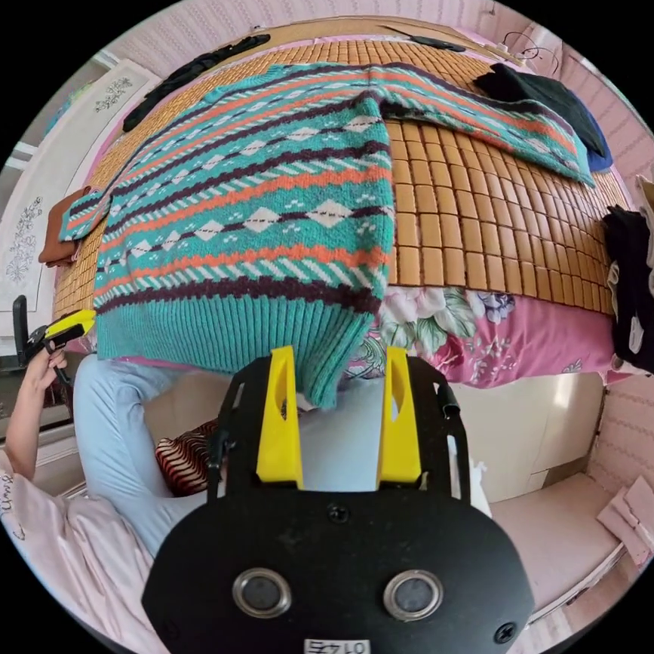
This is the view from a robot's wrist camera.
### For this image, determine the depth of the surface at (299, 219). No need to be exact. Spell it out.
eighteen centimetres

### Which of these two is further from the camera: the surface at (400, 234), the surface at (286, 459)?
the surface at (400, 234)

### What depth does the camera see the surface at (232, 191) at? No need to be exact. Spell it out.
twenty centimetres

### What is the depth value of the surface at (434, 203)? No need to be exact. Spell it out.
twenty-one centimetres

### Estimate how far from the lens the surface at (477, 217) is. No need to be exact. Spell it out.
twenty centimetres

### Using depth, how far is the surface at (232, 191) from the surface at (477, 217)? No need to be exact. Spell it out.
twenty-nine centimetres

### depth of the surface at (403, 268)
No need to be exact. Spell it out.
twenty-two centimetres

### What distance is there between the surface at (299, 219) and the surface at (434, 203)? No need to be exact. Spell it out.
sixteen centimetres

